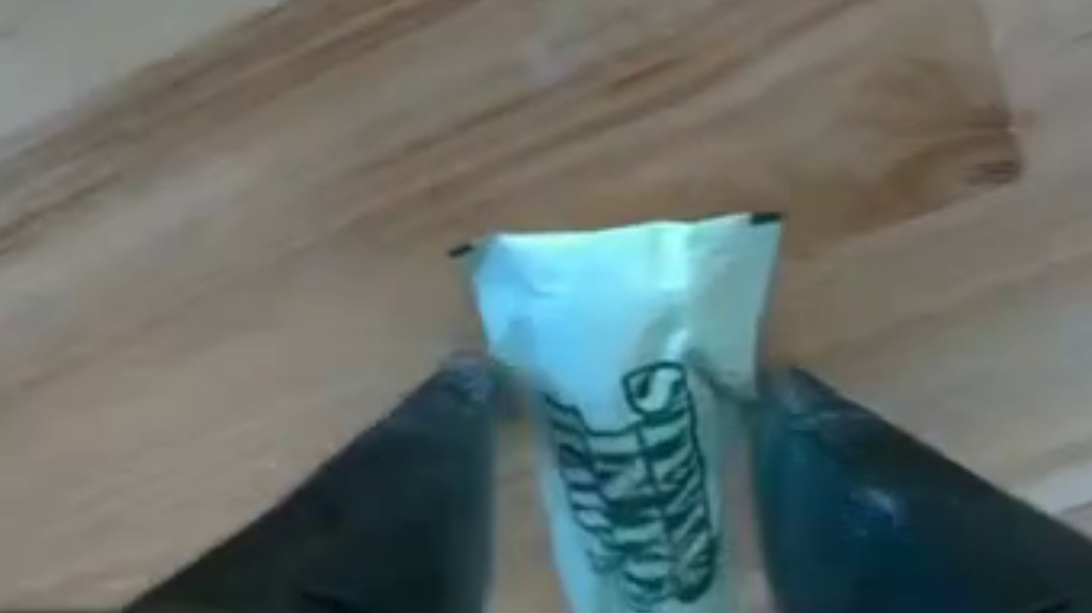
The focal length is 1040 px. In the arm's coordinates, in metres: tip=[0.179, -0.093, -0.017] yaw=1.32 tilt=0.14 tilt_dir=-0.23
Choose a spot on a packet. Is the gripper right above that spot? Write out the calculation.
Packet: pixel (621, 486)
Going straight down, the gripper lands at: (636, 415)
Offset right in the picture ≈ -0.002 m
Offset up in the picture ≈ 0.003 m
Picture right, in the arm's axes = (cos(yaw), sin(yaw)) = (cos(1.32), sin(1.32)) = (0.248, 0.969)
Picture up, in the arm's axes = (-sin(yaw), cos(yaw)) = (-0.969, 0.248)
Move = offset right × picture right + offset up × picture up = -0.002 × (0.248, 0.969) + 0.003 × (-0.969, 0.248) = (-0.003, -0.001) m
Target = tip + move = (0.179, -0.093) + (-0.003, -0.001) = (0.176, -0.094) m
Length of the move = √((-0.003)² + (-0.001)²) = 0.003 m
Lined up (within 0.02 m)? 0.003 < 0.02, so yes
